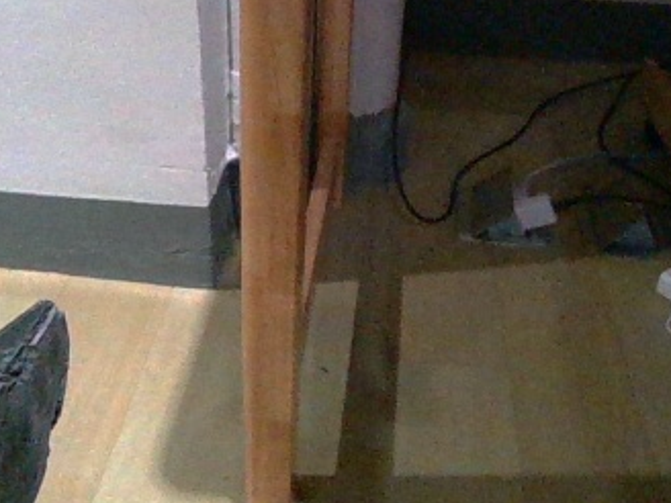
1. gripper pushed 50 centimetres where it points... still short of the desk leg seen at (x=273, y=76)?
no
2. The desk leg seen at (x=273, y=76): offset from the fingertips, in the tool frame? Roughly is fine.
Using the gripper's own axes, the move from the fingertips to the desk leg seen at (x=273, y=76) is 3 centimetres to the left, 12 centimetres down and 36 centimetres forward.
